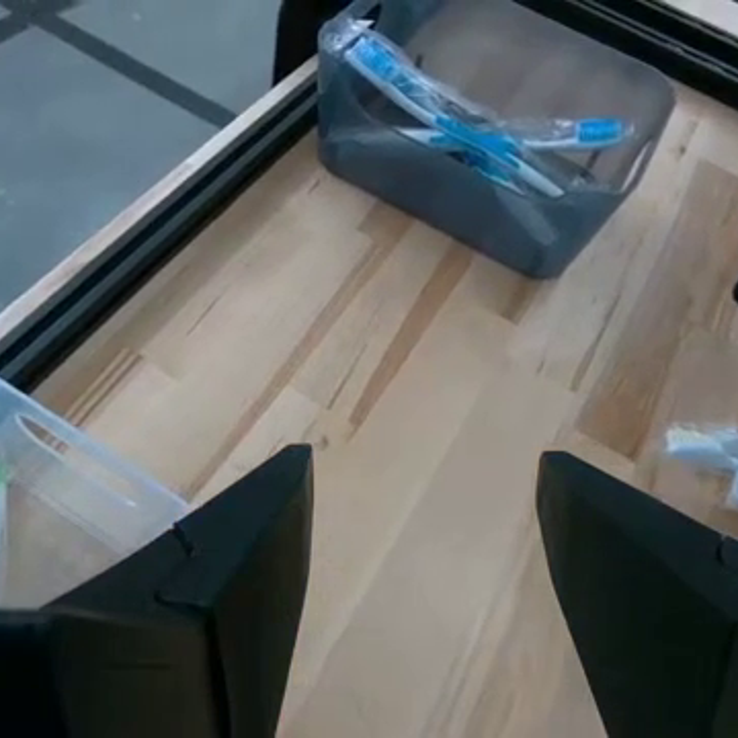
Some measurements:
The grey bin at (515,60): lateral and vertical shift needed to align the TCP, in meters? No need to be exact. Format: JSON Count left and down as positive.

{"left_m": -0.09, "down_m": -0.10}

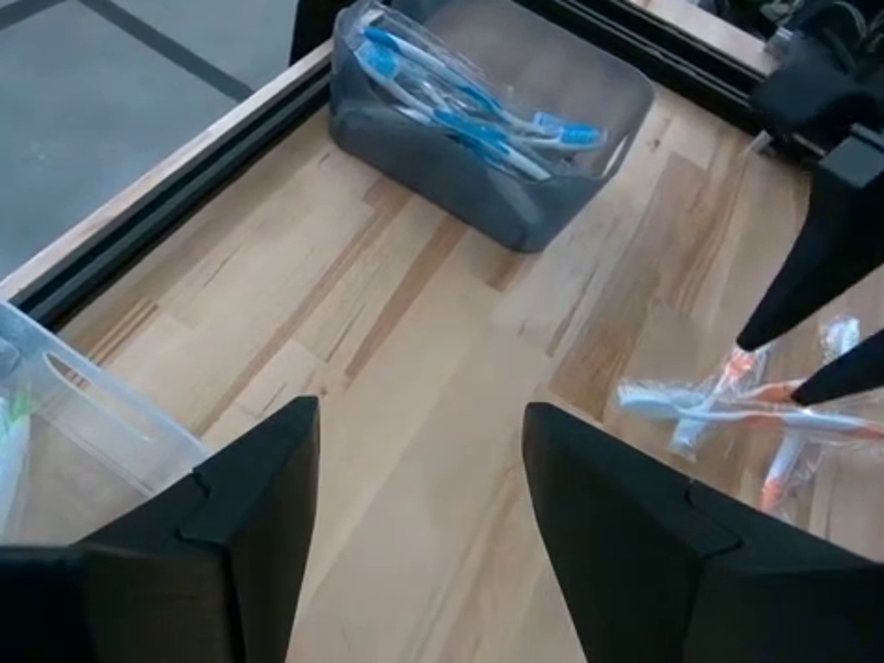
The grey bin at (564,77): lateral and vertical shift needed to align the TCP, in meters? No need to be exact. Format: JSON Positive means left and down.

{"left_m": -0.13, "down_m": -0.08}

